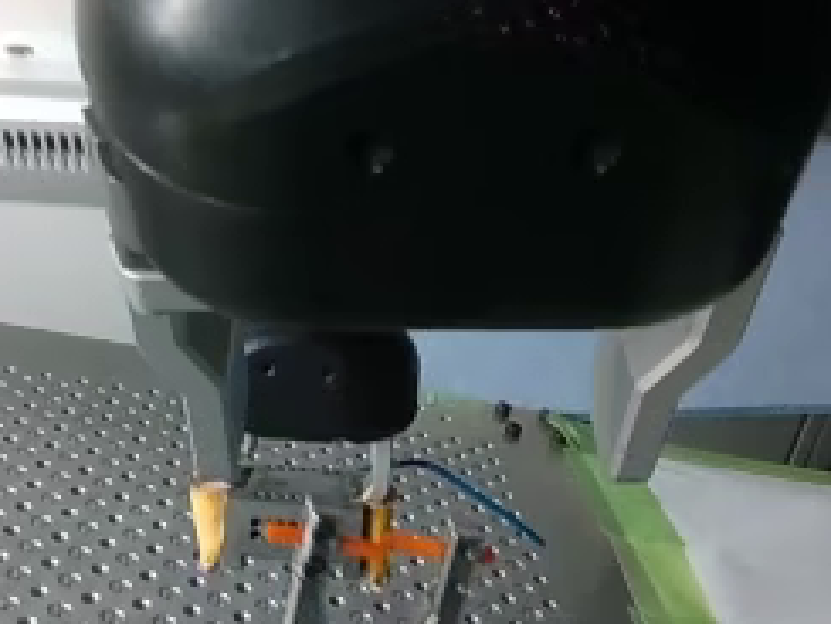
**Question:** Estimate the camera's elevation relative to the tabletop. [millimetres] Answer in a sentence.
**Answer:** The camera is at 254 mm.

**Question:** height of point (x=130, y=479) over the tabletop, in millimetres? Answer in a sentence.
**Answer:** It's 0 mm up.

